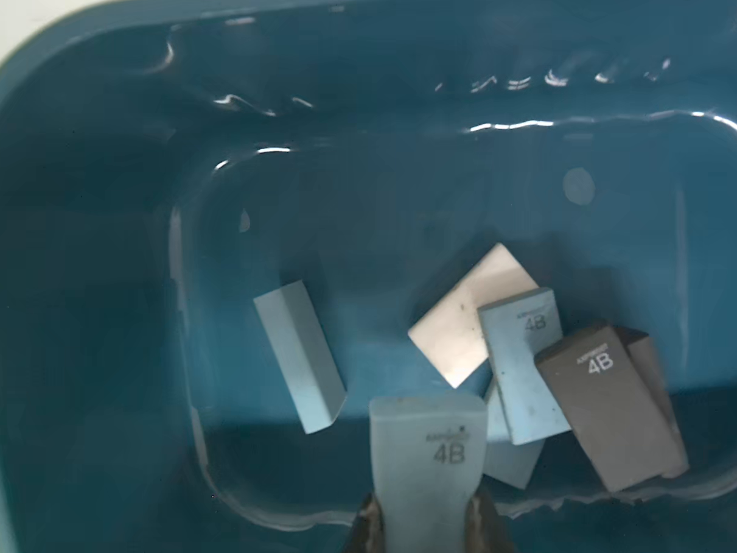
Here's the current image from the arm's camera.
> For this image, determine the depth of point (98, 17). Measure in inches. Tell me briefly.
Roughly 3.7 inches.
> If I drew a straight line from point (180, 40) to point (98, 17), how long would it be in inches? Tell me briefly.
Around 0.6 inches.
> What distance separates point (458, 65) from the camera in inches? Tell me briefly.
Somewhere near 4.3 inches.
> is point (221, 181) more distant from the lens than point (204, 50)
yep
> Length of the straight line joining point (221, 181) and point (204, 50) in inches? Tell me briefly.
Roughly 2.3 inches in a straight line.
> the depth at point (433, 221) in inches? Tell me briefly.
Around 5.7 inches.
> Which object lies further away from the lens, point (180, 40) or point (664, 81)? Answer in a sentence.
I think point (664, 81).
